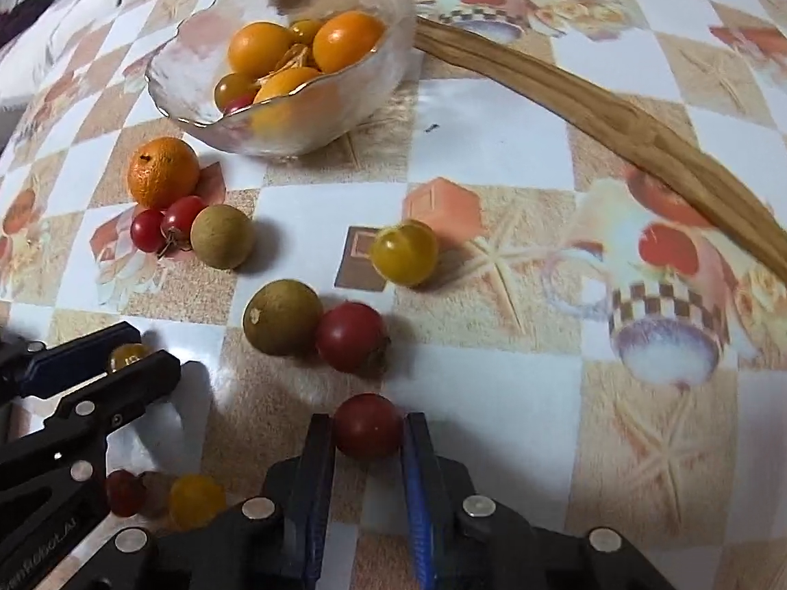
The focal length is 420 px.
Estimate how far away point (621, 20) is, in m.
0.158
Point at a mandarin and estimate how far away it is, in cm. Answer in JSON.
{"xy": [164, 172], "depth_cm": 16.6}
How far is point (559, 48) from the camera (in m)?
0.162
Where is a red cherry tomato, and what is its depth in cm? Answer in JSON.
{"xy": [367, 425], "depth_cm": 11.4}
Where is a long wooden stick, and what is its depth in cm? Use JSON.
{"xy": [650, 143], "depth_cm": 12.9}
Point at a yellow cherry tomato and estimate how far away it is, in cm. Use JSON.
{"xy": [126, 356], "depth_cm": 14.9}
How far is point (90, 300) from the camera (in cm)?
19.0
